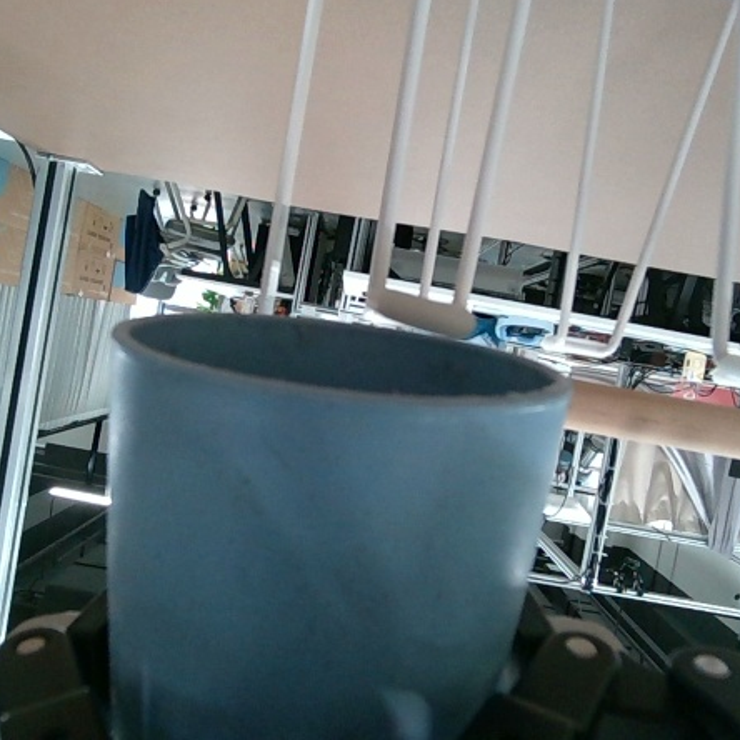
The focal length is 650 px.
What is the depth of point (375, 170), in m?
0.620
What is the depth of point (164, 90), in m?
0.498
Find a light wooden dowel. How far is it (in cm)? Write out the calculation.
Pixel: (609, 410)
Edge pixels: (728, 456), (736, 408)
Span in pixels = √((736 - 728)² + (456 - 408)²) = 49 px
True span ≈ 1.3 cm
Distance = focal length × true span / span in pixels = 650 × 1.3 / 49 = 17.2 cm
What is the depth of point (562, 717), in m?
0.085
